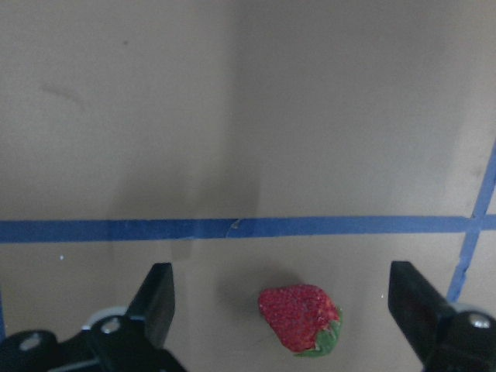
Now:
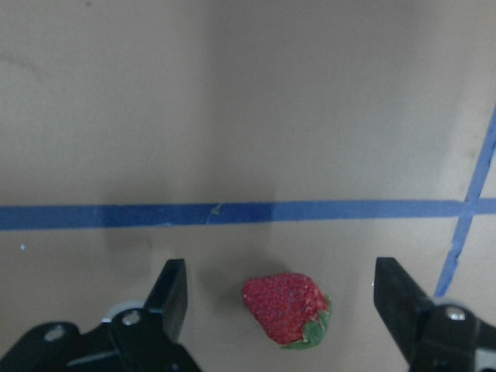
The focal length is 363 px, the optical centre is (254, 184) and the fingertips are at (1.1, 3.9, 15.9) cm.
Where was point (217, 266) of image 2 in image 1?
[235, 276]
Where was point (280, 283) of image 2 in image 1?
[294, 294]
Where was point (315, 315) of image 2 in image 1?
[326, 325]
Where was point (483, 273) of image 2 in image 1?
[491, 286]
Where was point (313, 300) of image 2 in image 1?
[325, 310]
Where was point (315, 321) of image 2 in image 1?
[326, 330]
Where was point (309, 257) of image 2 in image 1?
[322, 269]
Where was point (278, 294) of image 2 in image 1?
[291, 305]
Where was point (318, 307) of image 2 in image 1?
[330, 317]
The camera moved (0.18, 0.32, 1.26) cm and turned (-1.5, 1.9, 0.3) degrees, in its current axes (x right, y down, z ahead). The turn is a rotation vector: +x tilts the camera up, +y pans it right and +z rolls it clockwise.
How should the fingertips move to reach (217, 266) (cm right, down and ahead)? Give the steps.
Match in image 1: (235, 276)
Lens distortion: small
Corrected for the turn = (235, 276) rotated by (1.5, -1.9, -0.3) degrees = (224, 266)
Shift in x = 224 - 217 = 7 px, too small to triangulate
Depth ≈ 16.1 cm
Right of the camera = (x - centre x) · depth / focal length = (217 - 254) · 16.1 / 363 = -1.6 cm
Down from the camera = (y - centre y) · depth / focal length = (266 - 184) · 16.1 / 363 = 3.6 cm
Offset = (right, down, depth) - fingertips = (-1.6, 3.6, 16.1) - (1.1, 3.9, 15.9) = (-2.7, -0.3, 0.2) cm
If I closed now, would that point be between the fingertips? maybe
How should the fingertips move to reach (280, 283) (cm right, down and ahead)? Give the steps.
Match in image 1: (294, 294)
Lens distortion: small
Corrected for the turn = (294, 294) rotated by (1.5, -1.9, -0.3) degrees = (282, 283)
Shift in x = 282 - 280 = 2 px, too small to triangulate
Depth ≈ 16.1 cm
Right of the camera = (x - centre x) · depth / focal length = (280 - 254) · 16.1 / 363 = 1.2 cm
Down from the camera = (y - centre y) · depth / focal length = (283 - 184) · 16.1 / 363 = 4.4 cm
Offset = (right, down, depth) - fingertips = (1.2, 4.4, 16.1) - (1.1, 3.9, 15.9) = (0.1, 0.5, 0.2) cm
If I closed now, would that point be between the fingertips? yes
